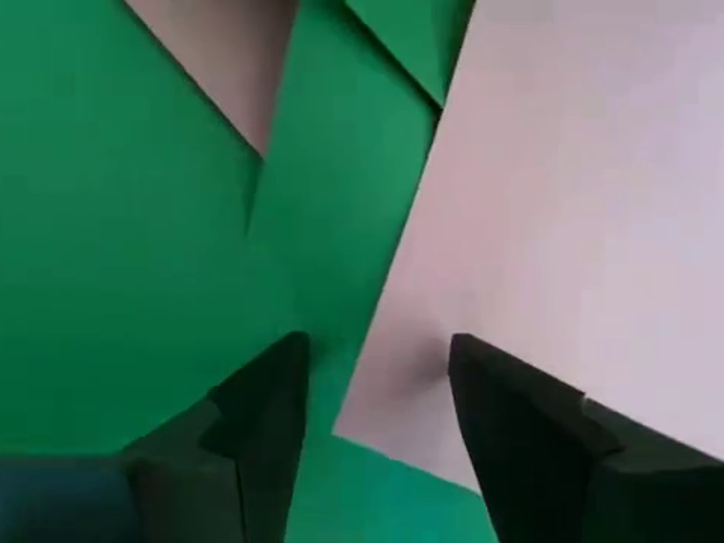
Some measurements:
Q: Which of these is closer to the viewer: the spot at pixel x=450, y=424 or the spot at pixel x=225, y=223? Reply in plain English.
A: That's the spot at pixel x=225, y=223.
Q: Which of these is closer to the viewer: the spot at pixel x=21, y=190 or the spot at pixel x=397, y=350? Reply in plain English.
A: That's the spot at pixel x=21, y=190.
Q: Which of these is closer to the viewer: the spot at pixel x=576, y=468 or the spot at pixel x=260, y=181? Reply in plain English.
A: That's the spot at pixel x=576, y=468.
Q: Roughly how far is the spot at pixel x=225, y=223 from the spot at pixel x=576, y=468 in the actual scene, in inches? Reply in plain English.
A: Roughly 3.1 inches in a straight line.
Q: Camera-to-spot at pixel x=323, y=340 range, in inches? Reply in plain English.
A: I'd say 4.4 inches.
Q: Please determine how far apart the spot at pixel x=323, y=340 and the spot at pixel x=397, y=350 are. Answer in inches. Reply in plain English.
A: About 0.8 inches.
